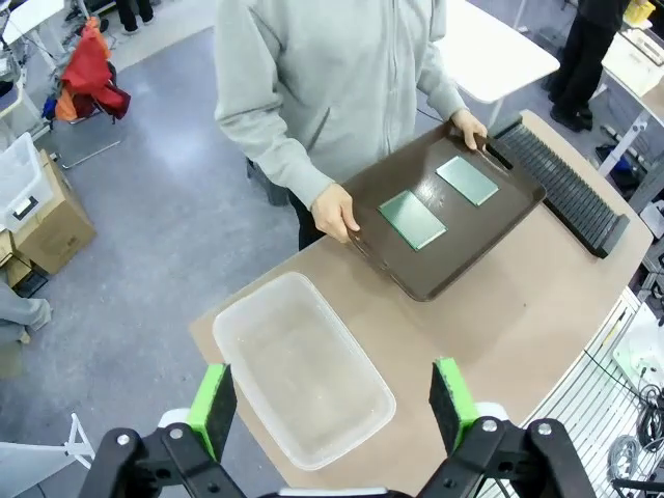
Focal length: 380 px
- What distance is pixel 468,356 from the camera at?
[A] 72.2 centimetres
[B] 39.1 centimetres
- [A]
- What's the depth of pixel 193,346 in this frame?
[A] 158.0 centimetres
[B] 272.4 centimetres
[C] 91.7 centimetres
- [A]
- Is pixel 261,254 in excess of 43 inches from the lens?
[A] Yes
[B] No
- [A]
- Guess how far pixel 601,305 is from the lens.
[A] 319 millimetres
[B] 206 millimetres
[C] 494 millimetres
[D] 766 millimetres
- [D]
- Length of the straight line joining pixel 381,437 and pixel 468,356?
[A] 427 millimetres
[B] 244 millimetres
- [B]
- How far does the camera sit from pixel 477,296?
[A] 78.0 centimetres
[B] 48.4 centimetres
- [A]
